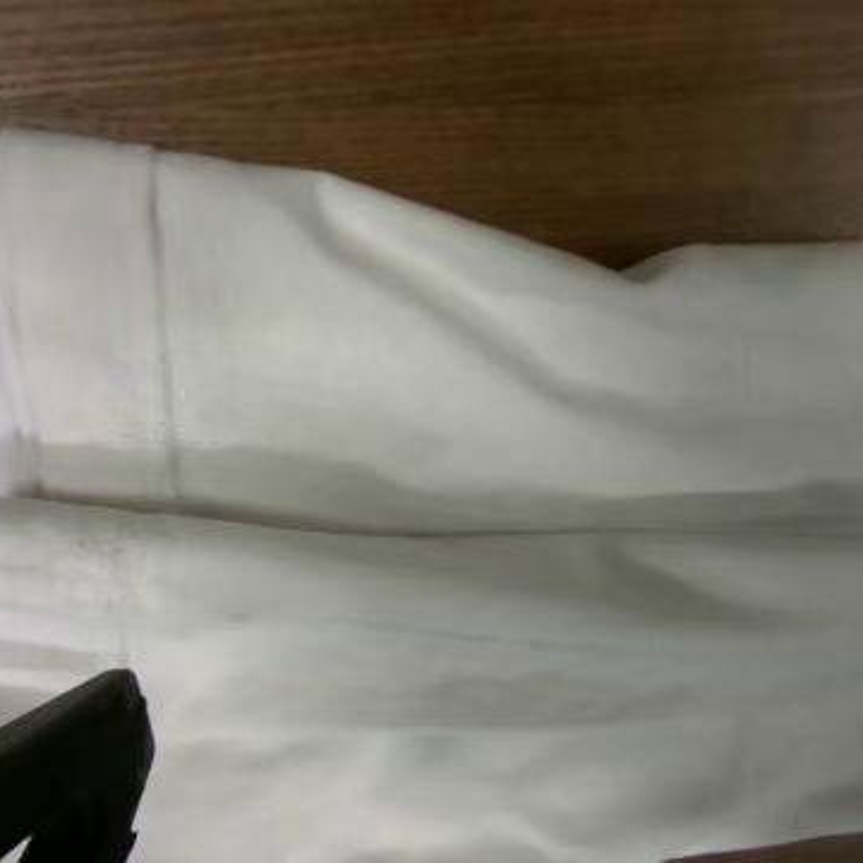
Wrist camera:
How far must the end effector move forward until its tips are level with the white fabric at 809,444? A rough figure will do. 0.11 m
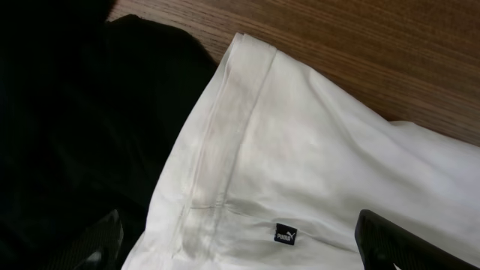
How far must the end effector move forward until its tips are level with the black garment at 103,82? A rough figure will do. 0.09 m
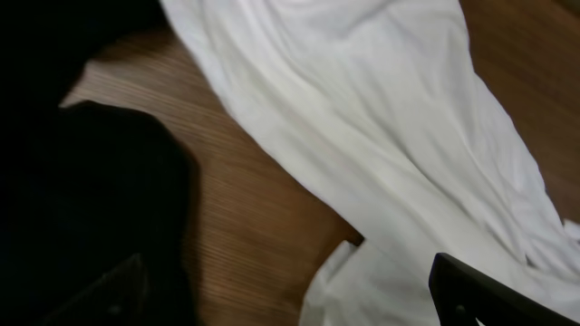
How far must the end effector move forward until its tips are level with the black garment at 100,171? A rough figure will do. 0.10 m
